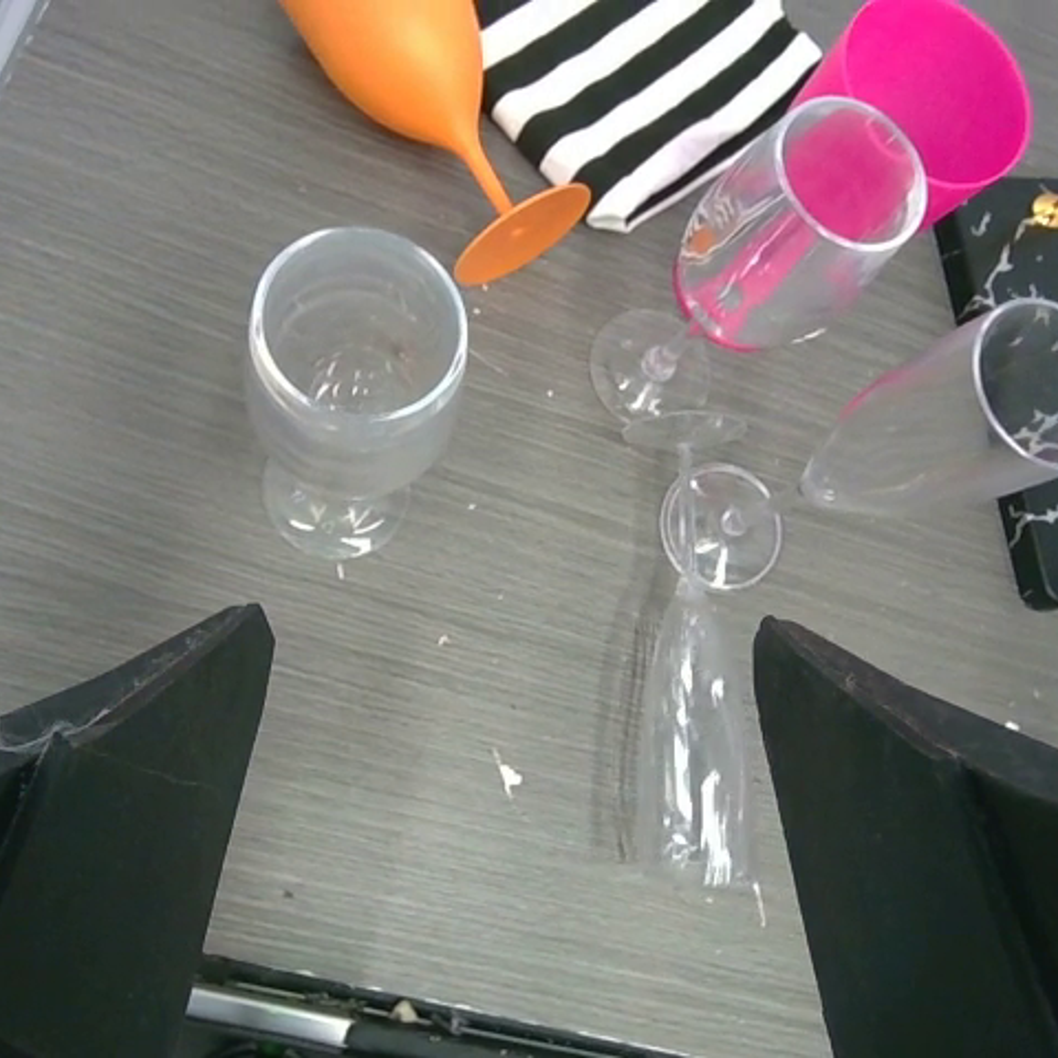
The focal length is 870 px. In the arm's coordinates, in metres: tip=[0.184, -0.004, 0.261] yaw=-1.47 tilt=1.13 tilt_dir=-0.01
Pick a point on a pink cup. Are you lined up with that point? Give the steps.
Pink cup: pixel (922, 60)
Where the gripper would land if lowered vertically: (385, 699)
Error right in the picture: about 0.189 m
Error up in the picture: about 0.247 m
Picture right, in the arm's axes = (cos(yaw), sin(yaw)) = (cos(-1.47), sin(-1.47)) = (0.101, -0.995)
Picture up, in the arm's axes = (-sin(yaw), cos(yaw)) = (0.995, 0.101)
Move = error right * picture right + error up * picture up = 0.189 * (0.101, -0.995) + 0.247 * (0.995, 0.101) = (0.265, -0.163) m
Target = tip + move = (0.184, -0.004) + (0.265, -0.163) = (0.449, -0.167) m
Length of the move = sqrt(0.265^2 + (-0.163)^2) = 0.311 m
Lined up (within 0.02 m)? 0.311 >= 0.02, so no
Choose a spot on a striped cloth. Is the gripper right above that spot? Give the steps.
Striped cloth: pixel (633, 100)
Where the gripper would land if lowered vertically: (385, 699)
Error right in the picture: about 0.119 m
Error up in the picture: about 0.327 m
Picture right, in the arm's axes = (cos(yaw), sin(yaw)) = (cos(-1.47), sin(-1.47)) = (0.101, -0.995)
Picture up, in the arm's axes = (-sin(yaw), cos(yaw)) = (0.995, 0.101)
Move = error right * picture right + error up * picture up = 0.119 * (0.101, -0.995) + 0.327 * (0.995, 0.101) = (0.337, -0.085) m
Target = tip + move = (0.184, -0.004) + (0.337, -0.085) = (0.521, -0.089) m
Length of the move = sqrt(0.337^2 + (-0.085)^2) = 0.348 m
Lined up (within 0.02 m)? 0.348 >= 0.02, so no
